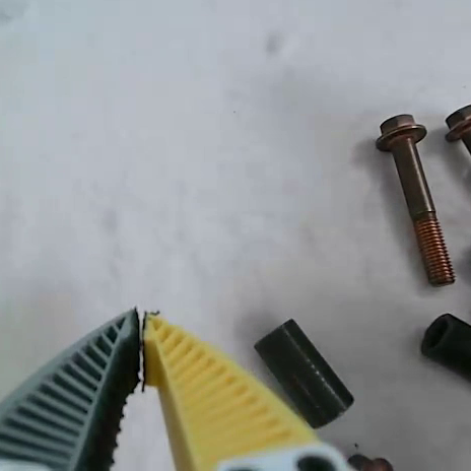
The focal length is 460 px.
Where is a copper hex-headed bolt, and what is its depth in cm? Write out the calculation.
Location: (402, 133)
Endpoints: (397, 116), (429, 283)
Apparent span = √((429 - 397)² + (283 - 116)²) = 170 px
Physical span ≈ 6.7 cm
Depth = focal length × physical span / apparent span = 460 × 6.7 / 170 = 18.1 cm
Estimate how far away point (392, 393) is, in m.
0.16
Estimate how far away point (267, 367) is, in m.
0.16
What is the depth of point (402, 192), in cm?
18.5
